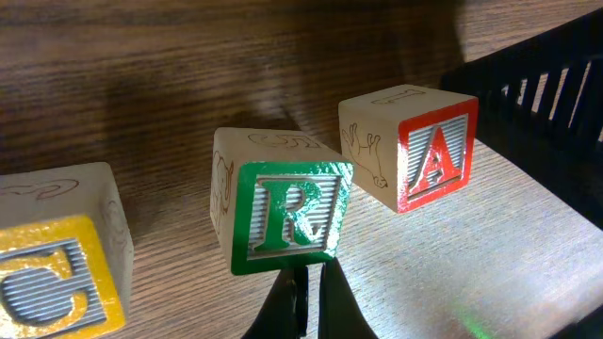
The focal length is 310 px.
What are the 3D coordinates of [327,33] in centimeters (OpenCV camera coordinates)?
(0.8, -4.3, 9.5)

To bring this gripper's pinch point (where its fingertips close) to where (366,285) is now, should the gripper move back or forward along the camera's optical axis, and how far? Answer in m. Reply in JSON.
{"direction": "forward", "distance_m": 0.051}

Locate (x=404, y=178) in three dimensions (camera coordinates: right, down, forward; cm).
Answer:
(3.0, 0.2, 8.8)

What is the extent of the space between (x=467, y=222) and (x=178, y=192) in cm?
14.6

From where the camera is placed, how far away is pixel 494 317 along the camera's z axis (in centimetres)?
21.9

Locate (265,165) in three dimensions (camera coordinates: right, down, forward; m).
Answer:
(-0.008, -0.001, 0.069)

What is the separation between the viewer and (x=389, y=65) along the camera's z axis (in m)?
0.11

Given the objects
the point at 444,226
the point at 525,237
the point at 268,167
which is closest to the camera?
the point at 268,167

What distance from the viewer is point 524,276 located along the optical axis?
216 millimetres

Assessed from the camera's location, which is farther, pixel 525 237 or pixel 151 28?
pixel 525 237

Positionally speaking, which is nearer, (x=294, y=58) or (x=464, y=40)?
(x=294, y=58)

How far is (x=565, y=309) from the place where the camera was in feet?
0.90

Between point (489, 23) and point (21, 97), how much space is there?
0.15m

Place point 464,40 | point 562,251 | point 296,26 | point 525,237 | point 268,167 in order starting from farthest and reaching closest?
point 562,251
point 525,237
point 464,40
point 296,26
point 268,167

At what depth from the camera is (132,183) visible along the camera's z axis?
0.09m

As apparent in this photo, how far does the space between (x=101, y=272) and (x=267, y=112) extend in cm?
6.0

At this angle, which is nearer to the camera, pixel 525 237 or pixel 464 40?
pixel 464 40

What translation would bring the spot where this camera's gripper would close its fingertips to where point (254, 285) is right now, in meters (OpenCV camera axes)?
(-0.017, 0.011, 0.023)

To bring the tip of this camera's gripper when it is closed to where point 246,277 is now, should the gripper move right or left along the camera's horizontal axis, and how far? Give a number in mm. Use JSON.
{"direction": "left", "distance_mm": 20}

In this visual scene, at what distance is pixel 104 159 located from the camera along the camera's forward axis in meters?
0.08

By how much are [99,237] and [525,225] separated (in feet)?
0.73

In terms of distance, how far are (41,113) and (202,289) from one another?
0.07 metres

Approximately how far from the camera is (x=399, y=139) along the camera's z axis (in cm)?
8.2

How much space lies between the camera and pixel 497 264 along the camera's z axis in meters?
0.19

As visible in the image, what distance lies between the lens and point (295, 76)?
3.76 inches

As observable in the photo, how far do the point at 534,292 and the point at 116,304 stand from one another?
28.5 cm

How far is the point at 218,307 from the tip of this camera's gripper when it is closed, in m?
0.04
